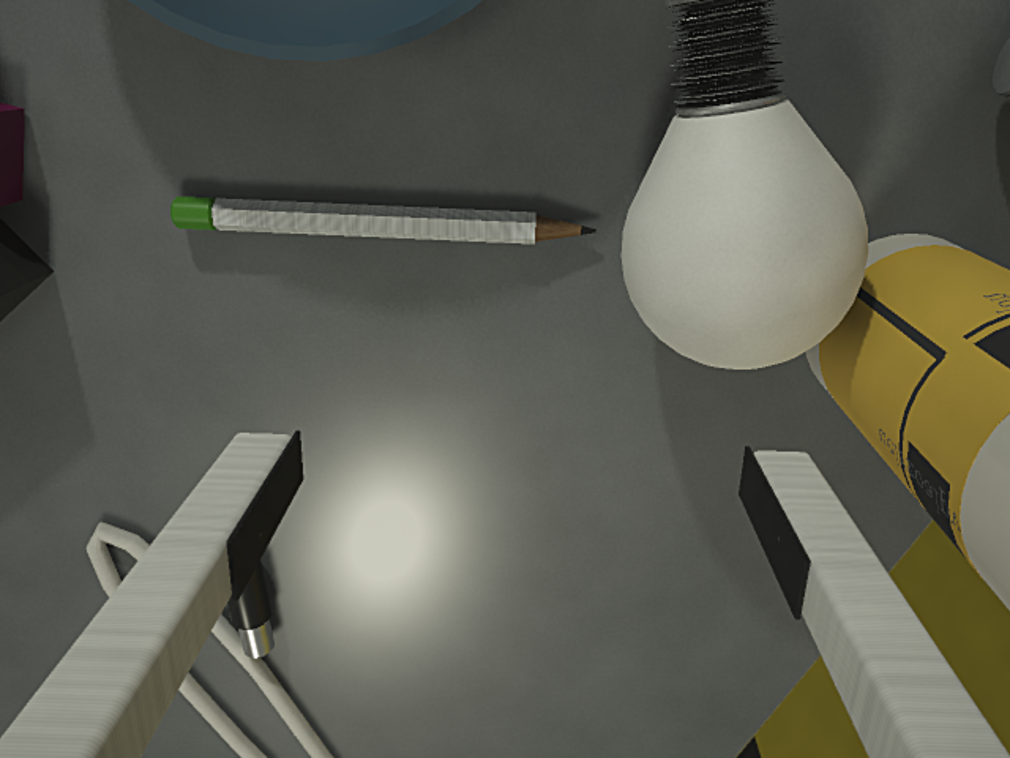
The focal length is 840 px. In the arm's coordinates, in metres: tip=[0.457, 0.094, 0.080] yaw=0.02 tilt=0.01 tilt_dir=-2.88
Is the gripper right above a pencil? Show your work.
Pencil: at (368, 220)
Where the gripper would land: (529, 301)
Gap right in the image ~ -0.044 m
Gap up in the image ~ 0.024 m
Image right, in the arm's axes = (cos(yaw), sin(yaw)) = (cos(0.02), sin(0.02)) = (1.000, 0.020)
Image up, in the arm's axes = (-sin(yaw), cos(yaw)) = (-0.020, 1.000)
Move = gap right * image right + gap up * image up = -0.044 * (1.000, 0.020) + 0.024 * (-0.020, 1.000) = (-0.044, 0.023) m
New position = tip + move = (0.457, 0.094) + (-0.044, 0.023) = (0.413, 0.117) m
Distance to move = sqrt((-0.044)**2 + 0.023**2) = 0.050 m
Lined up (within 0.02 m)? 0.050 >= 0.02, so no
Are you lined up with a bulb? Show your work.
Bulb: at (740, 207)
Where the gripper would land: (529, 301)
Gap right in the image ~ 0.045 m
Gap up in the image ~ 0.038 m
Image right, in the arm's axes = (cos(yaw), sin(yaw)) = (cos(0.02), sin(0.02)) = (1.000, 0.020)
Image up, in the arm's axes = (-sin(yaw), cos(yaw)) = (-0.020, 1.000)
Move = gap right * image right + gap up * image up = 0.045 * (1.000, 0.020) + 0.038 * (-0.020, 1.000) = (0.044, 0.039) m
New position = tip + move = (0.457, 0.094) + (0.044, 0.039) = (0.501, 0.133) m
Distance to move = sqrt(0.044**2 + 0.039**2) = 0.059 m
Lined up (within 0.02 m)? 0.059 >= 0.02, so no
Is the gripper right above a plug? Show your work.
Plug: at (253, 616)
Where the gripper would land: (529, 301)
Gap right in the image ~ -0.085 m
Gap up in the image ~ -0.104 m
Image right, in the arm's axes = (cos(yaw), sin(yaw)) = (cos(0.02), sin(0.02)) = (1.000, 0.020)
Image up, in the arm's axes = (-sin(yaw), cos(yaw)) = (-0.020, 1.000)
Move = gap right * image right + gap up * image up = -0.085 * (1.000, 0.020) + (-0.104) * (-0.020, 1.000) = (-0.083, -0.106) m
New position = tip + move = (0.457, 0.094) + (-0.083, -0.106) = (0.374, -0.012) m
Distance to move = sqrt((-0.083)**2 + (-0.106)**2) = 0.135 m
Lined up (within 0.02 m)? 0.135 >= 0.02, so no
